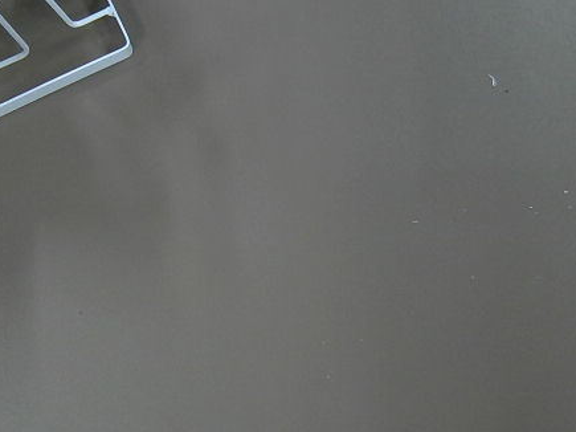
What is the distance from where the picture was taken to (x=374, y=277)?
0.386 m

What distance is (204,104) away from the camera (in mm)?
386

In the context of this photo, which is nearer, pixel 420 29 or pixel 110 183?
pixel 110 183

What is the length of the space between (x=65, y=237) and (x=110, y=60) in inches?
4.44

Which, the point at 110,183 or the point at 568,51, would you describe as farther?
the point at 568,51

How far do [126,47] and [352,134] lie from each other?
0.492ft

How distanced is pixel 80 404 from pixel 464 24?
339 mm

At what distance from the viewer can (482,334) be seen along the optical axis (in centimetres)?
39.0

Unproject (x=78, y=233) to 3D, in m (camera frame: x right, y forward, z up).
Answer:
(-0.128, 0.370, -0.011)

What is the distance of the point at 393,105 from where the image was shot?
15.67 inches

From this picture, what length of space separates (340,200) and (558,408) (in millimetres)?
185

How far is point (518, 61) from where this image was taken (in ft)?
1.343

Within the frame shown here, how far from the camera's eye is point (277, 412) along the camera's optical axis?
1.220 feet

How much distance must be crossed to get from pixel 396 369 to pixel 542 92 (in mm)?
200

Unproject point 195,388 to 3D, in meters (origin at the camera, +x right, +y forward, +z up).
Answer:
(-0.056, 0.368, -0.105)

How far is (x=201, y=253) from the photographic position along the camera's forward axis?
1.235 feet

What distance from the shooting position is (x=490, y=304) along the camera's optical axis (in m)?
0.392

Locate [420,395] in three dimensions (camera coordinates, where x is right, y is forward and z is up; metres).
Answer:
(0.081, 0.382, -0.110)

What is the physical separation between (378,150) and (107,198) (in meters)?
0.171

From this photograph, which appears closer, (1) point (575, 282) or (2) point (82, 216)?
(2) point (82, 216)

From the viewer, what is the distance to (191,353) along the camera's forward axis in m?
0.370
